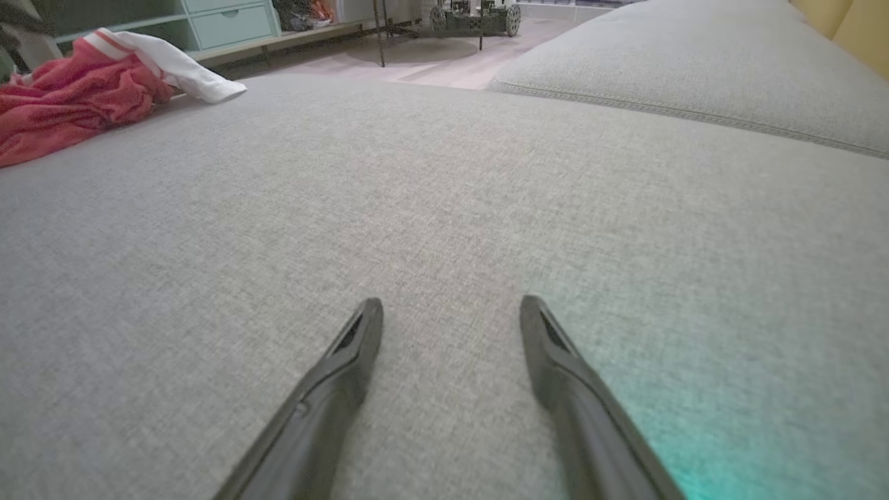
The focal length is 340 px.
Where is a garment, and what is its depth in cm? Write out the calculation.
Pixel: (76, 90)
Endpoints: (93, 31), (122, 125)
Apparent size = sqrt((122 - 93)^2 + (125 - 31)^2) = 98 px
Physical size ≈ 6.8 cm
Distance from the camera = focal length * physical size / apparent size = 340 * 6.8 / 98 = 23.6 cm
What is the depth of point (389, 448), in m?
0.079
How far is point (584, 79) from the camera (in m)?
0.436
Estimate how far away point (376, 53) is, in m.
2.217
